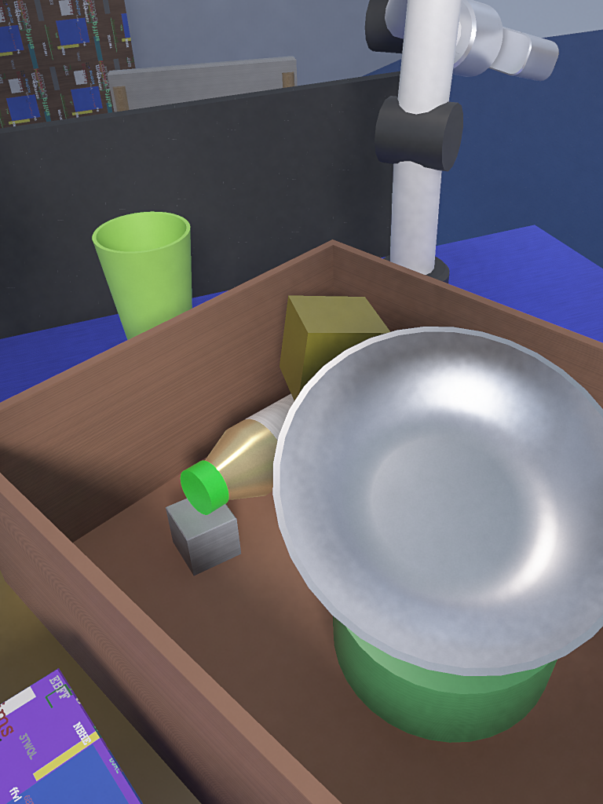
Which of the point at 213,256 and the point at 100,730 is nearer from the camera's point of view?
the point at 100,730

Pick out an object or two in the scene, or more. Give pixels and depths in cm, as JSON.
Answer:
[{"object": "bowl", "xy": [447, 500], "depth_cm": 35.8}]

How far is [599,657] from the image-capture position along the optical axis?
1.309 ft

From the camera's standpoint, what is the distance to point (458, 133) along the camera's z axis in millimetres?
621

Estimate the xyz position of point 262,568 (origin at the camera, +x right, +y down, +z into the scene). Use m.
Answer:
(-0.024, 0.102, 0.456)

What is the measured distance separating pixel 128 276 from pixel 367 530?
33.0 centimetres

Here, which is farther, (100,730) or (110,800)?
(100,730)

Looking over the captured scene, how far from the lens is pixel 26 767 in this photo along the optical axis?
0.952 ft

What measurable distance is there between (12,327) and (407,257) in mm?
564

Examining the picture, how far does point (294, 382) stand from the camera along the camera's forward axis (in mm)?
465

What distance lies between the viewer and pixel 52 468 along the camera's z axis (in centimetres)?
44.2

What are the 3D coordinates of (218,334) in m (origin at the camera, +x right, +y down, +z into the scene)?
(-0.055, -0.045, 0.497)

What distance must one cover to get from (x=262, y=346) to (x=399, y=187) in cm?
20.8

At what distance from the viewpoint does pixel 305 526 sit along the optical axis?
331 mm

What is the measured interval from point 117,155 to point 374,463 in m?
0.677

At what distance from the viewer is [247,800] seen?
11.26 inches

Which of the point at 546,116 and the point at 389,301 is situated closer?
the point at 389,301

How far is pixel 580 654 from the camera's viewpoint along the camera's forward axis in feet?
1.315
